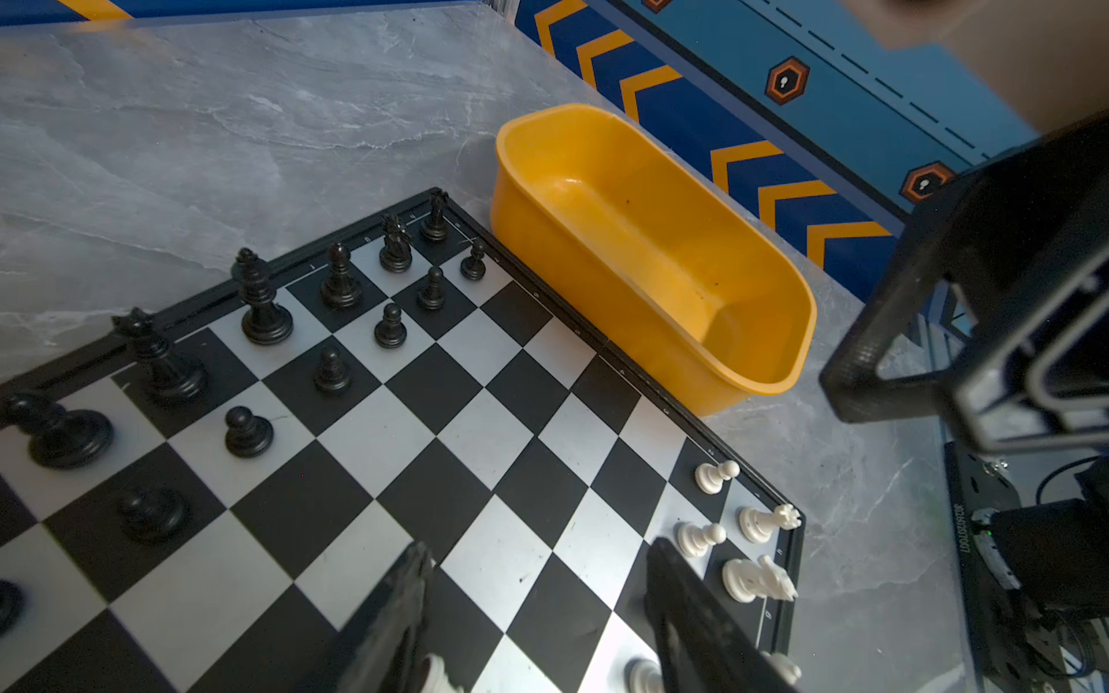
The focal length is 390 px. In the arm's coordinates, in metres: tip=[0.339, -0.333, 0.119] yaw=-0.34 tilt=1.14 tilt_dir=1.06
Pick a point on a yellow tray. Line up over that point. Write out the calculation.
Yellow tray: pixel (599, 281)
Where the gripper would land: (466, 599)
Offset right in the picture ≈ 0.059 m
Offset up in the picture ≈ 0.154 m
Picture right, in the arm's axes = (cos(yaw), sin(yaw)) = (cos(-0.34), sin(-0.34)) = (0.943, -0.333)
Picture up, in the arm's axes = (-sin(yaw), cos(yaw)) = (0.333, 0.943)
Move = offset right · picture right + offset up · picture up = 0.059 · (0.943, -0.333) + 0.154 · (0.333, 0.943) = (0.107, 0.126) m
Target = tip + move = (0.339, -0.333) + (0.107, 0.126) = (0.446, -0.207) m
Distance to move = √(0.107² + 0.126²) = 0.165 m
Lined up before the move (within 0.02 m)? 0.165 ≥ 0.02, so no
